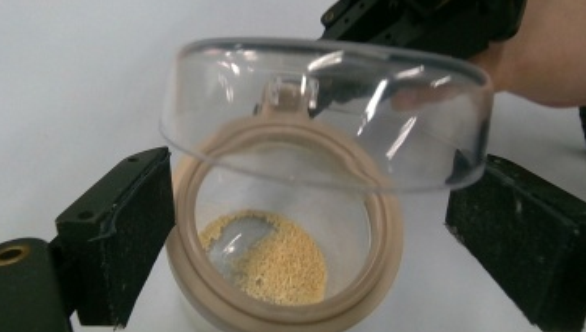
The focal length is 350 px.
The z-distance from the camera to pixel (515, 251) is 3.1 in.
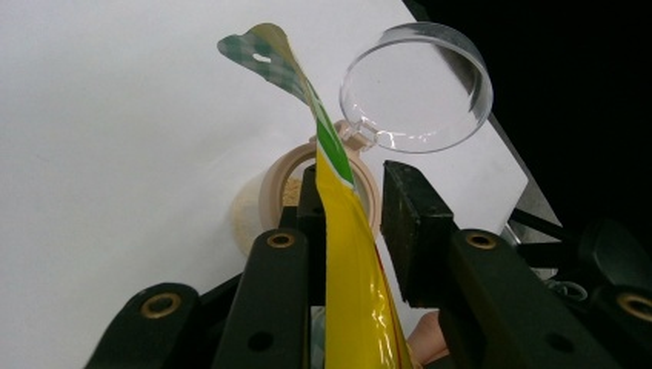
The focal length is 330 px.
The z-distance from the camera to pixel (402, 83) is 7.4 in.
